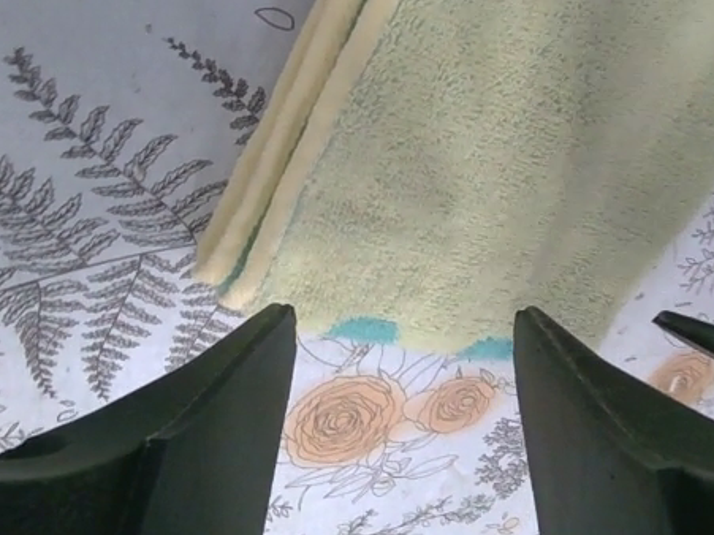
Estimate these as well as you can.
Based on this photo, what's the distance between the spot at 233,276 and the spot at 387,263? Use centimetres.
3.8 cm

Tell me by how much the spot at 388,429 is farther from the camera than the spot at 406,138. Use centimetres.
7.3 cm

At what distance from the camera does the spot at 572,450 appear? Use centimetres.
9.6 cm

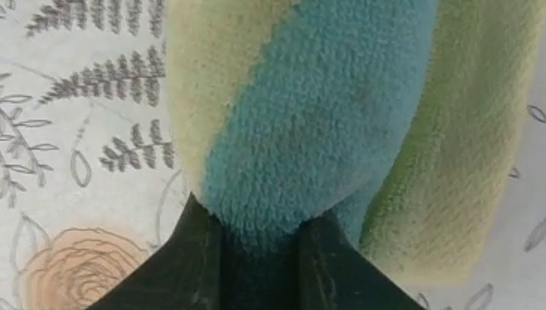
Based on this photo, what's the distance between the spot at 57,141 and the spot at 534,252? Use centimetres.
12.8 cm

Tell me by how much the spot at 44,39 is farther from the camera than the spot at 311,165. Use centimetres.
5.0 cm

At what distance from the camera does the spot at 295,207 appear? Use centimetres.
11.7 cm

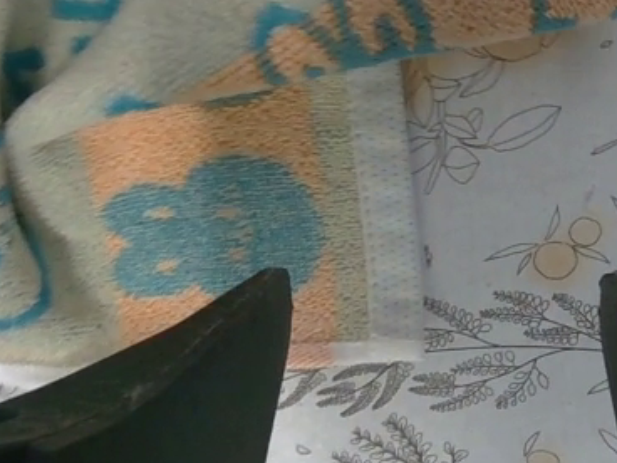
Based on this photo, what's the distance between the spot at 39,225 and the spot at 539,438? Use centimetres.
14.5 cm

Tell me by how much the spot at 362,218 is farther from the camera than the spot at 616,0. Use centimetres.
4.8 cm

At what distance from the camera does the spot at 39,225 appear? Use centimetres.
19.9 cm

